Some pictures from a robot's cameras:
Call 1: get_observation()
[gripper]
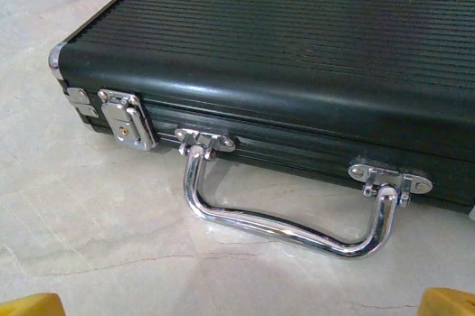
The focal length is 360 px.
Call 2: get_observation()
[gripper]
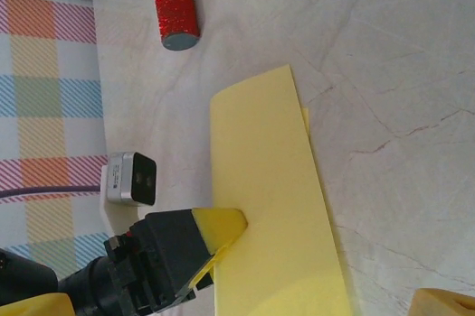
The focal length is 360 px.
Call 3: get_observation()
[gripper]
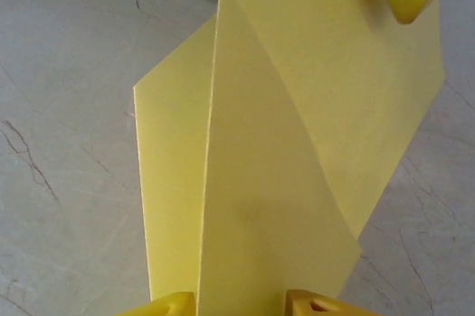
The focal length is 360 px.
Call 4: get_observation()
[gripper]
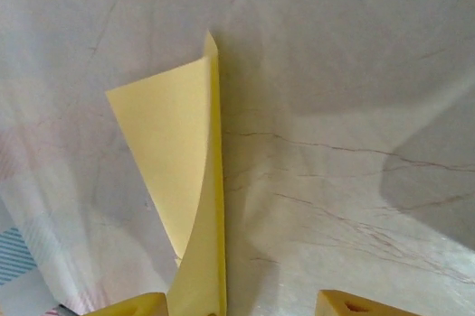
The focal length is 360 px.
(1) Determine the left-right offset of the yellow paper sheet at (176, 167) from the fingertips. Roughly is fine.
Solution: 0.03 m left, more or less.
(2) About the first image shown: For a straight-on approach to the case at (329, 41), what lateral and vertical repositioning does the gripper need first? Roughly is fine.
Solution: Shift 0.04 m right and 0.06 m up.
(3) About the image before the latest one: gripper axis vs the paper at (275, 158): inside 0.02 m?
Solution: Nope.
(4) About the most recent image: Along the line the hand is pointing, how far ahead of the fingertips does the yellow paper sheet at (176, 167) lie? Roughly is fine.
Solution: 0.09 m forward.
